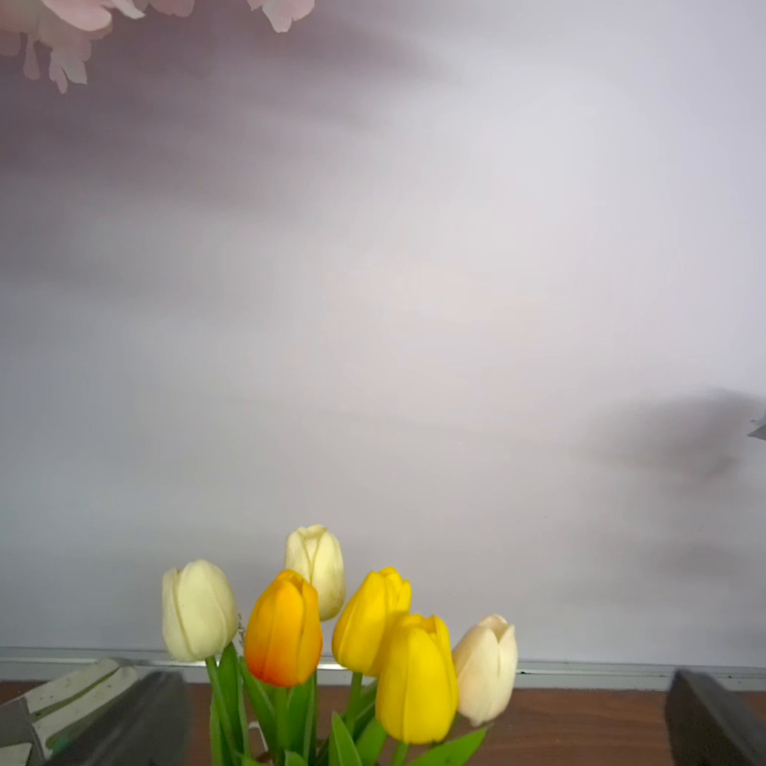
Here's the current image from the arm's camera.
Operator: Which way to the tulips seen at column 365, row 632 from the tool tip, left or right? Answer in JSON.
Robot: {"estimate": "left"}
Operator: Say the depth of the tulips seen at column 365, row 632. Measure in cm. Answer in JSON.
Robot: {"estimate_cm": 21.3}
